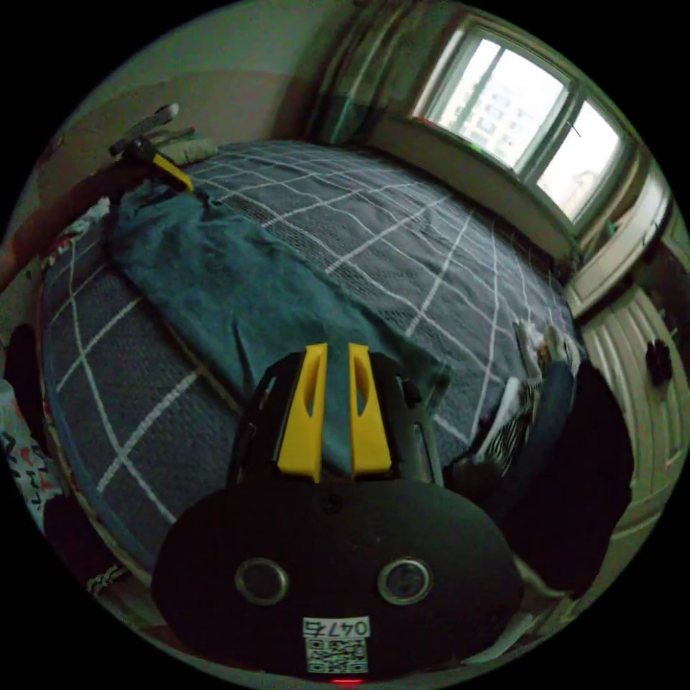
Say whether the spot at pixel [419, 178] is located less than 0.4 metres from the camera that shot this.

no

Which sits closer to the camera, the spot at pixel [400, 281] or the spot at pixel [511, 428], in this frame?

the spot at pixel [511, 428]

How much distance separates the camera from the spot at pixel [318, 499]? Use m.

approx. 0.046 metres

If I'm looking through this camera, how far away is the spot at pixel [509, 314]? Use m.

approx. 0.495 metres

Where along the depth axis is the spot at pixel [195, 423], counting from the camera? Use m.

approx. 0.190 metres

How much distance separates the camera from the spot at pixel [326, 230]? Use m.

approx. 0.418 metres

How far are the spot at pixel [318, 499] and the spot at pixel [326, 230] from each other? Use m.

approx. 0.492 metres

